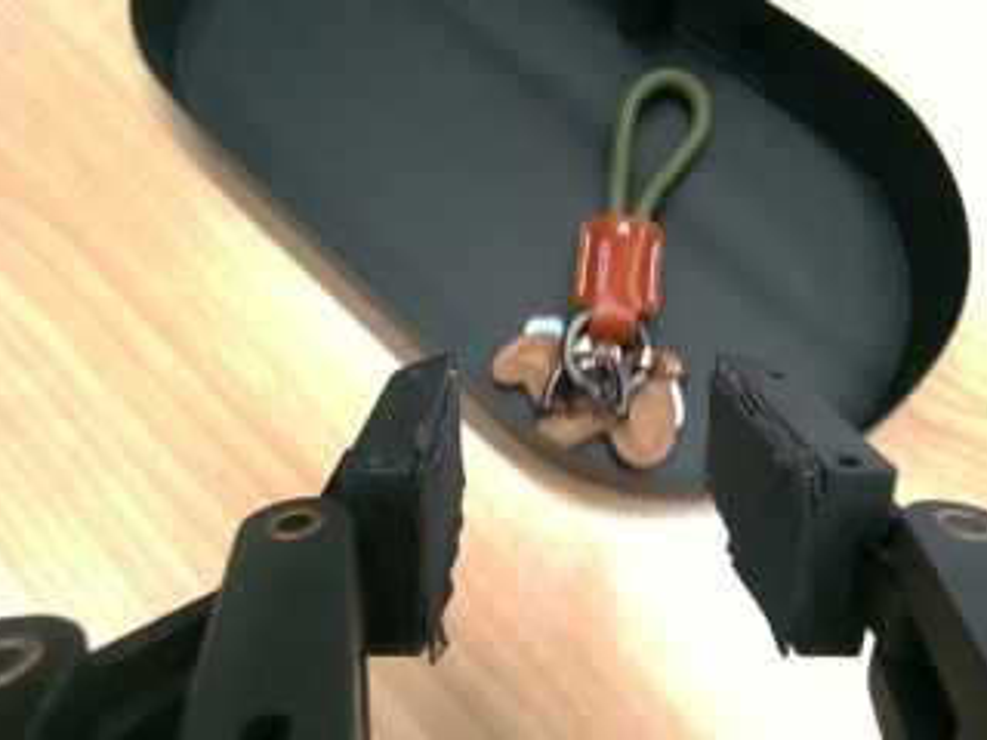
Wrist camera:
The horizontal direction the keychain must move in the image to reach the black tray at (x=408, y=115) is left.
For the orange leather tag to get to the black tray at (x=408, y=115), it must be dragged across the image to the left.
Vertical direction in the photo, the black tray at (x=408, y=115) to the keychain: down.
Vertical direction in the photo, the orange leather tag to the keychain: down.
